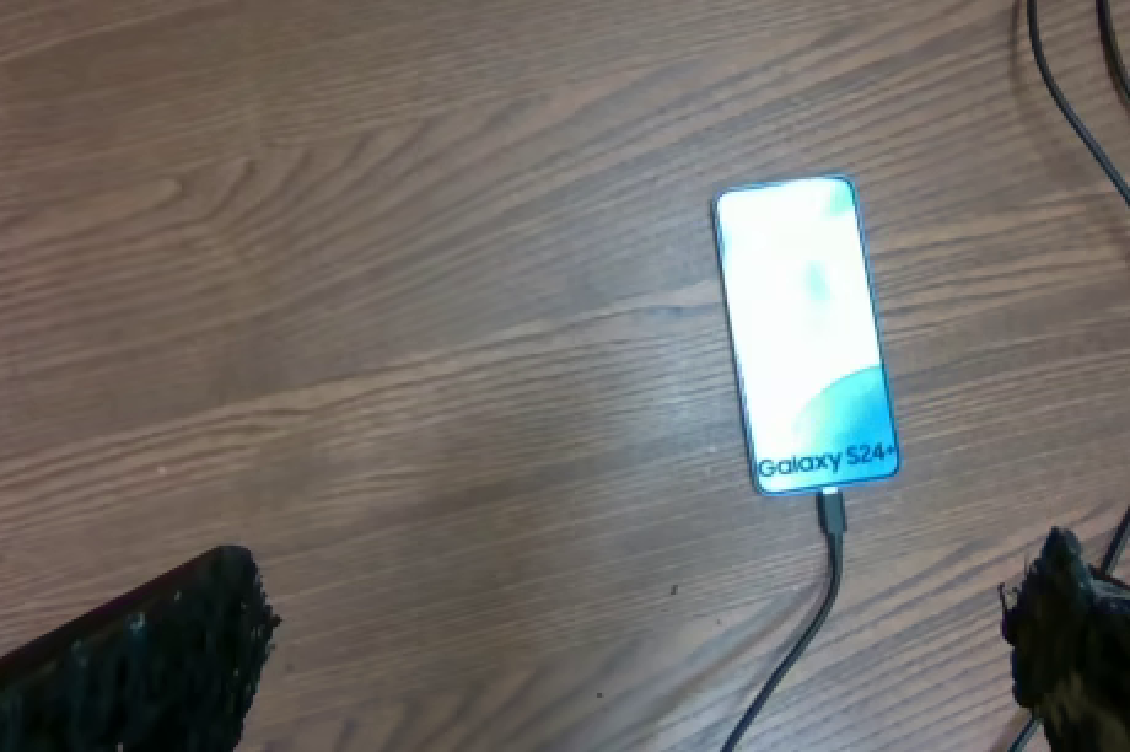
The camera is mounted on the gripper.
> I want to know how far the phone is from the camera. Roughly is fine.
~413 mm.
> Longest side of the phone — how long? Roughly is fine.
~157 mm.
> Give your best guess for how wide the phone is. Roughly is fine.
~73 mm.
